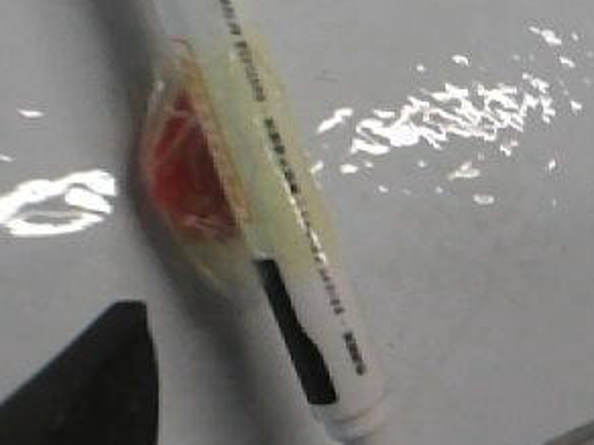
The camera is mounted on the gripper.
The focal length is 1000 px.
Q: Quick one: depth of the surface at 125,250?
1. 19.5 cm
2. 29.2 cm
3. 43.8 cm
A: 1
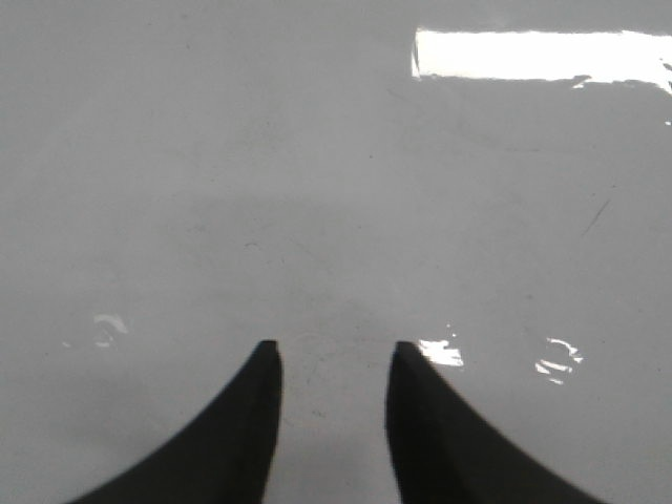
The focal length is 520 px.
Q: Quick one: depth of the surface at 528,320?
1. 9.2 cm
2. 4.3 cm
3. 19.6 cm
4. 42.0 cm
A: 3
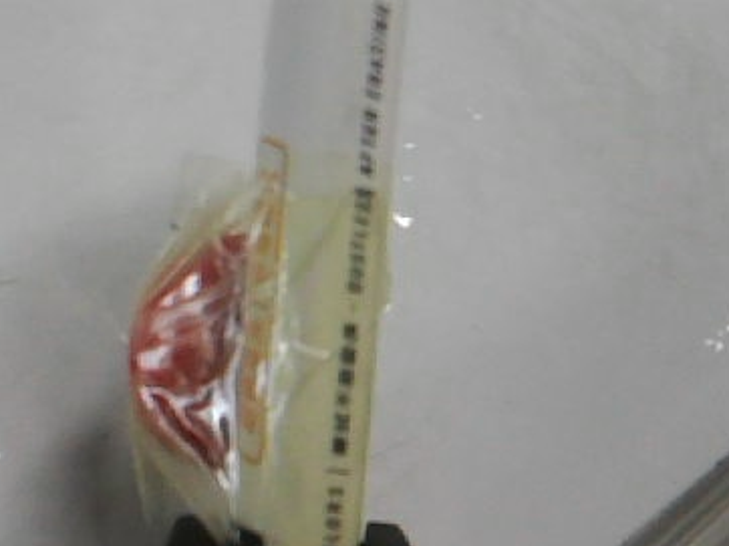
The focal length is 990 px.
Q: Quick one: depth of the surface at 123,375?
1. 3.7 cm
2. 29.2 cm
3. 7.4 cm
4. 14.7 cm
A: 4
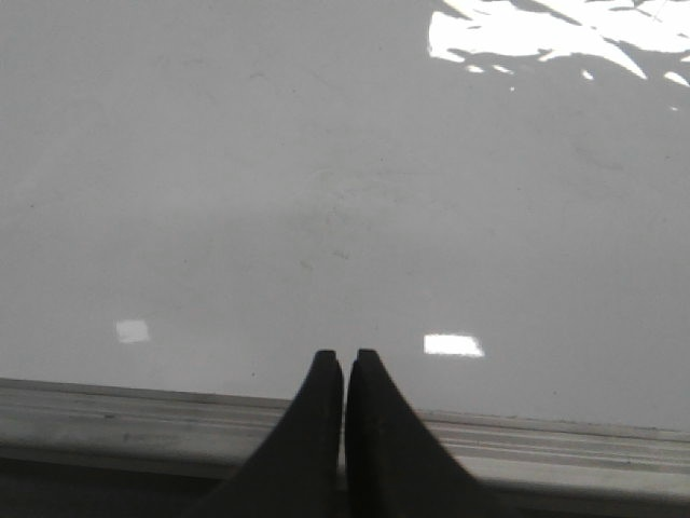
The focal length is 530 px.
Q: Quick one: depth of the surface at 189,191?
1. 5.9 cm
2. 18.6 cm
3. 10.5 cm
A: 2
